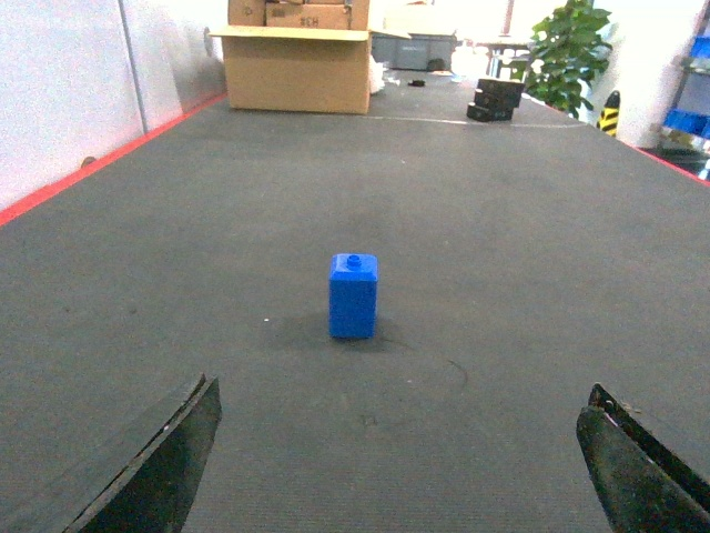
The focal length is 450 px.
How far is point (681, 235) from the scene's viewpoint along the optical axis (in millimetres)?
721

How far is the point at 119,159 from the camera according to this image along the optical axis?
38.41 inches

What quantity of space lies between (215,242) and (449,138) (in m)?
0.839

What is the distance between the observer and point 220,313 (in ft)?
1.590

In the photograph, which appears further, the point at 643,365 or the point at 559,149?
the point at 559,149

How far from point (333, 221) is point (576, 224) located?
0.403 metres

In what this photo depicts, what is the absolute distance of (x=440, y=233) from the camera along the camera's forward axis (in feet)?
2.256

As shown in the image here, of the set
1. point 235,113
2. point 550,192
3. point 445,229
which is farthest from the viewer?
point 235,113

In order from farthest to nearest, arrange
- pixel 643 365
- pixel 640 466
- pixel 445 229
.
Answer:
pixel 445 229
pixel 643 365
pixel 640 466

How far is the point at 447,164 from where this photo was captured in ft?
3.358

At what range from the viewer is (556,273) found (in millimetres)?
592

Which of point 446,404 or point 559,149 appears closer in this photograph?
point 446,404

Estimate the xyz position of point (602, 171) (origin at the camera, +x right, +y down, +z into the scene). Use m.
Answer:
(0.549, -0.246, 1.019)

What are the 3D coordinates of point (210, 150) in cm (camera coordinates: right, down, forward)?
(-36.0, -30.5, 106.2)

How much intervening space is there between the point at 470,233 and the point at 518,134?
2.589ft

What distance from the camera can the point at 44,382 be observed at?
0.391m

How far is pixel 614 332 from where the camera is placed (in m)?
0.478

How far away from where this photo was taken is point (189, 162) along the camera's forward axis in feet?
3.197

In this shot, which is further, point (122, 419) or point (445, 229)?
point (445, 229)

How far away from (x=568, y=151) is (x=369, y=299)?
974 mm

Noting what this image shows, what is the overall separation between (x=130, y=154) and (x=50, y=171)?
0.192 meters

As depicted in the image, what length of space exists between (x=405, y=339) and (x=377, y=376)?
0.063 meters

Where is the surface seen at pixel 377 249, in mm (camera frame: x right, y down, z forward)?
(21, -41, 627)
